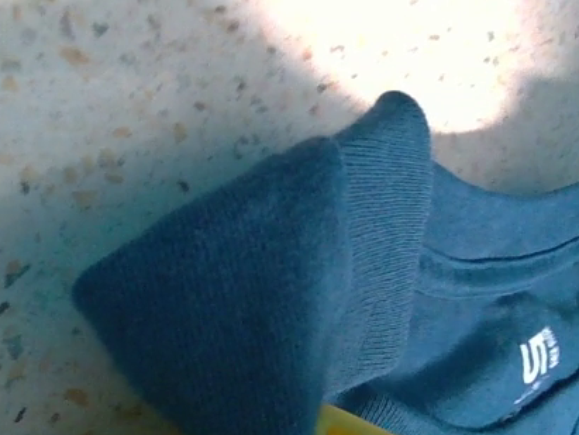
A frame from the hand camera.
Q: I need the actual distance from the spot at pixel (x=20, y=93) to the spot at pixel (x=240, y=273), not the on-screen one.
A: Estimated: 4.1 centimeters.
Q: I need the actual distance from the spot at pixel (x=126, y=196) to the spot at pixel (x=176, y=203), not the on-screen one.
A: Estimated: 1.0 centimeters.
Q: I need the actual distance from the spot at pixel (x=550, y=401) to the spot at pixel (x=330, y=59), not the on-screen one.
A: Estimated: 12.6 centimeters.
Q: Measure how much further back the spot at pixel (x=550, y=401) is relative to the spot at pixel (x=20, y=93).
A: 9.3 centimeters behind.
